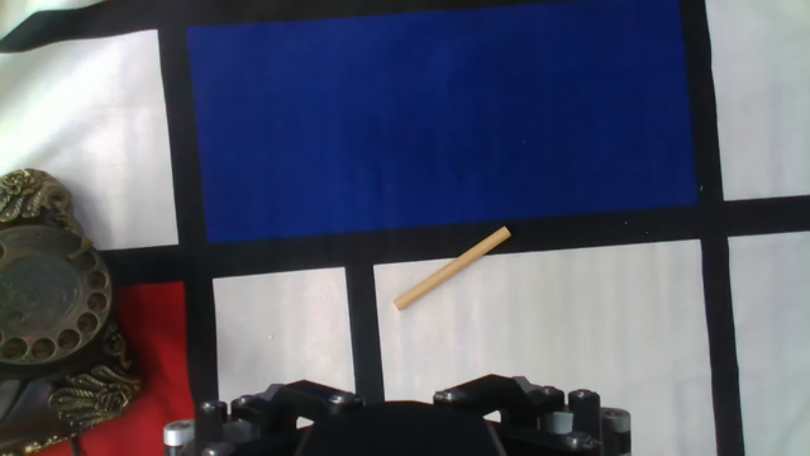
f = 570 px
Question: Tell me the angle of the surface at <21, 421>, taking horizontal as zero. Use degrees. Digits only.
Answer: 44

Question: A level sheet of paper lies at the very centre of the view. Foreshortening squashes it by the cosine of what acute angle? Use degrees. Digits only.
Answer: 1

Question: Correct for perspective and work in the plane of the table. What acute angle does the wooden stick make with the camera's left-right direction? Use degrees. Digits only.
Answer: 34

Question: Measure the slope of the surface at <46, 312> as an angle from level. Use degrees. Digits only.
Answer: 43

